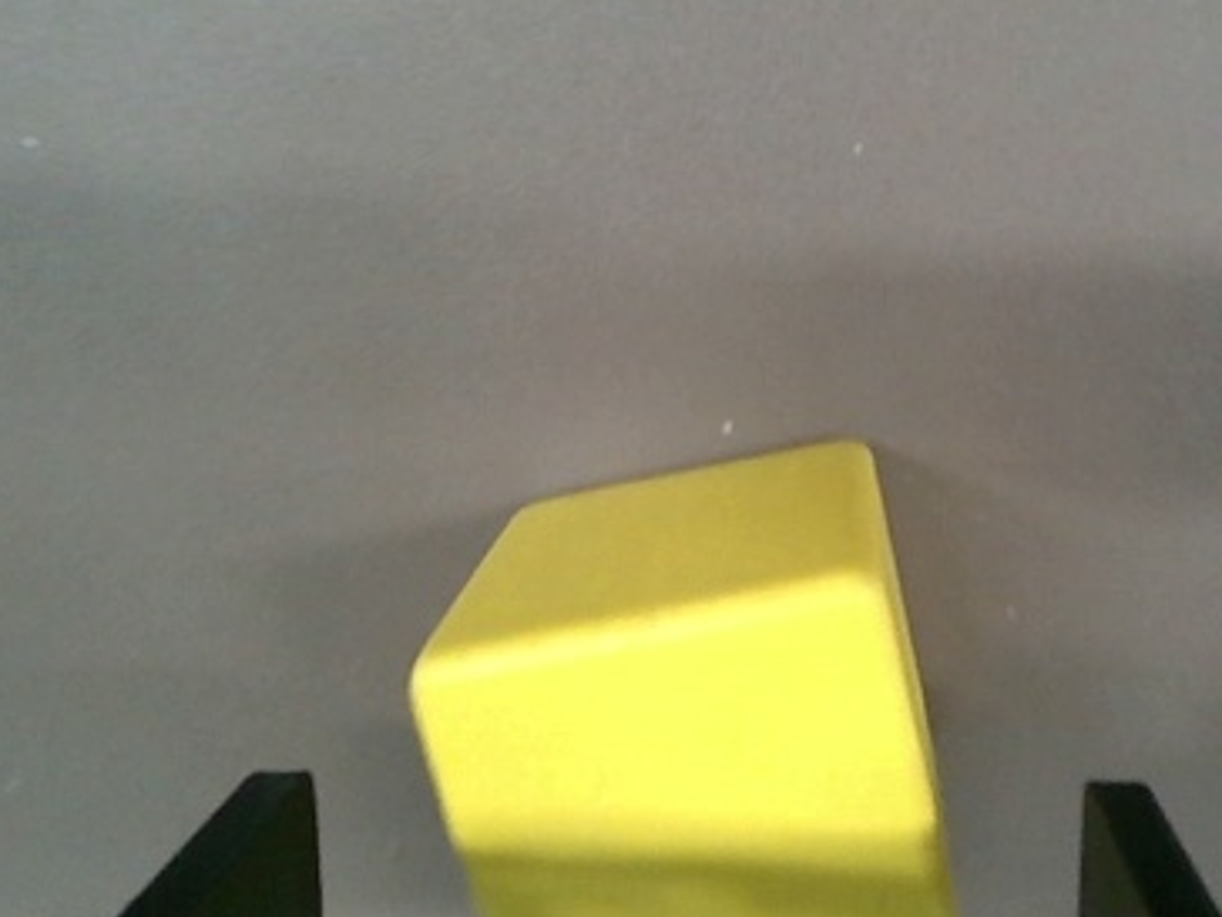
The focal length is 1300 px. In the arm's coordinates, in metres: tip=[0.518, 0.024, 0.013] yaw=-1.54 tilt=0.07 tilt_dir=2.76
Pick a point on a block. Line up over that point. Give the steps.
Block: pixel (683, 750)
Spot straight below the gripper: (711, 814)
Error right in the image ~ 0.000 m
Error up in the image ~ 0.024 m
Image right, in the arm's axes = (cos(yaw), sin(yaw)) = (cos(-1.54), sin(-1.54)) = (0.031, -1.000)
Image up, in the arm's axes = (-sin(yaw), cos(yaw)) = (1.000, 0.031)
Move = error right * image right + error up * image up = 0.000 * (0.031, -1.000) + 0.024 * (1.000, 0.031) = (0.024, 0.001) m
Target = tip + move = (0.518, 0.024) + (0.024, 0.001) = (0.542, 0.025) m
Length of the move = sqrt(0.024**2 + 0.001**2) = 0.024 m
Already lined up (within 0.02 m)? 0.024 >= 0.02, so no
